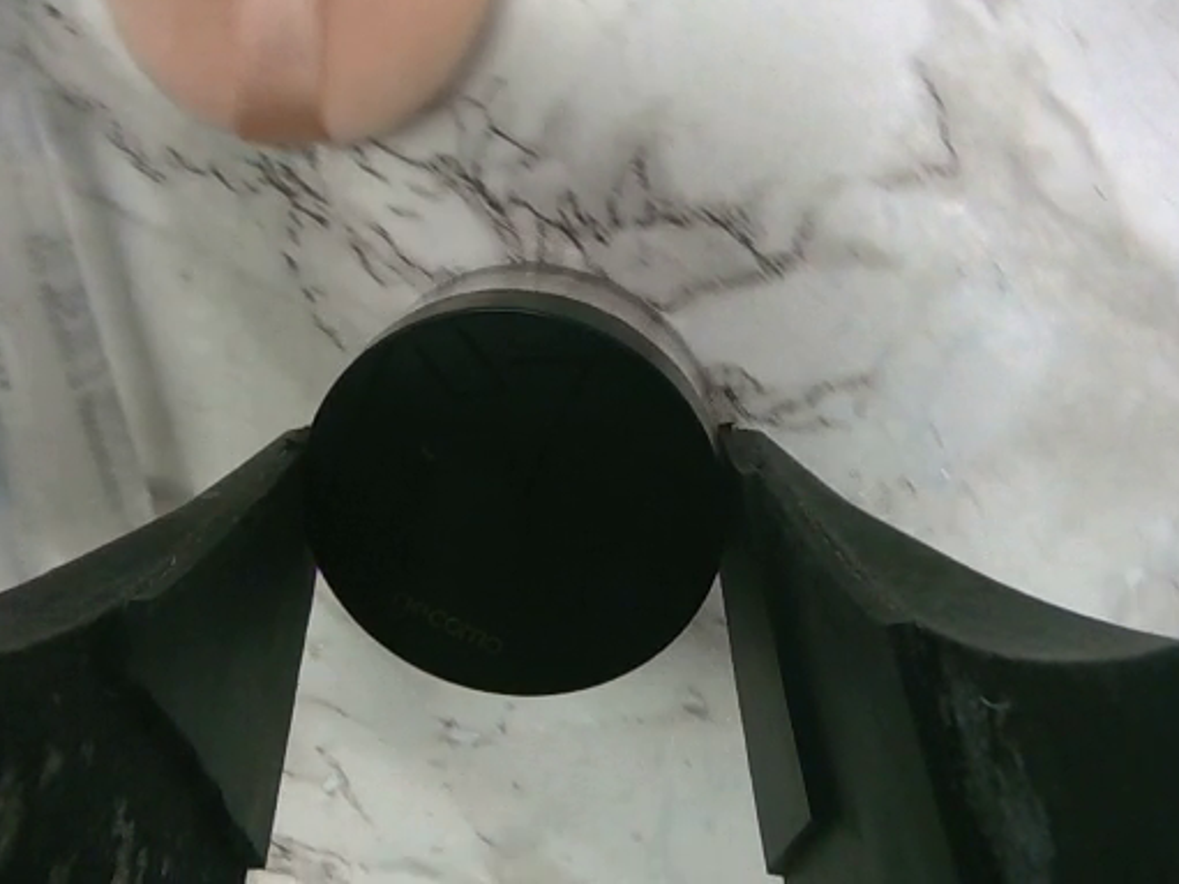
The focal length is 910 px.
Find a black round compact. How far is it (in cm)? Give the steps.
Position in the image: (520, 520)
Edge pixels: (506, 271), (531, 693)
Span in the image = sqrt((531 - 506)^2 + (693 - 271)^2) = 423 px
Actual span: about 6.5 cm
Distance from the camera = focal length * actual span / span in the image = 910 * 6.5 / 423 = 14.0 cm
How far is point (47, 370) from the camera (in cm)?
13.4
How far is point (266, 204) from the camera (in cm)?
14.9
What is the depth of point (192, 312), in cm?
15.6
